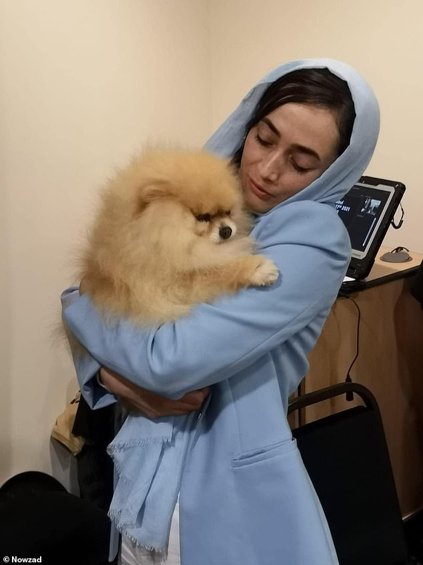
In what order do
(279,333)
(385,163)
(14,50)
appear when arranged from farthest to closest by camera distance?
(385,163), (14,50), (279,333)

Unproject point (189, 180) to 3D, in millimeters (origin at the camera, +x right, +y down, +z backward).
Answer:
(-44, -201, -1029)

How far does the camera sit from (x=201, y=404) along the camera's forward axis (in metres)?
0.94

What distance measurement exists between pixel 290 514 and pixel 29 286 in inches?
53.3

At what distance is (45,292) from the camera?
6.39 ft

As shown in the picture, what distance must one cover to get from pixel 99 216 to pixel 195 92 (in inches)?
64.4

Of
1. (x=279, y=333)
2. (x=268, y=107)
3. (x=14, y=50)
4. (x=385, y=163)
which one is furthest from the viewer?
(x=385, y=163)

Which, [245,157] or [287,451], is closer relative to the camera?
[287,451]

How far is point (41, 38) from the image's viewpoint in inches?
69.9

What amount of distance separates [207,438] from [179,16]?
2.07 metres

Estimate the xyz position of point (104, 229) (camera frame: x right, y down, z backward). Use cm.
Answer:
(-22, -11, -105)

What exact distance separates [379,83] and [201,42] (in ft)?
3.08

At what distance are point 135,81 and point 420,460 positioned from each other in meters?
1.93

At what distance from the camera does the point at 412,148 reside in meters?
2.03

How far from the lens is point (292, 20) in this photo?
7.41 feet

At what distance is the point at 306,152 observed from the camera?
3.31 ft

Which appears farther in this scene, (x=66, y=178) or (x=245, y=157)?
(x=66, y=178)

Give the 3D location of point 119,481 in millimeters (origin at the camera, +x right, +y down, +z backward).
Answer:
(-176, 382, -1000)

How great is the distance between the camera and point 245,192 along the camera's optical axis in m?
1.11

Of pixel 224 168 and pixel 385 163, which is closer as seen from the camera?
pixel 224 168

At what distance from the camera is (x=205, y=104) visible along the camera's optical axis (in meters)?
2.61

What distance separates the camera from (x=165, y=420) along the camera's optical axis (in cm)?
96

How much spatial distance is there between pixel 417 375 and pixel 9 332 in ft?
5.02
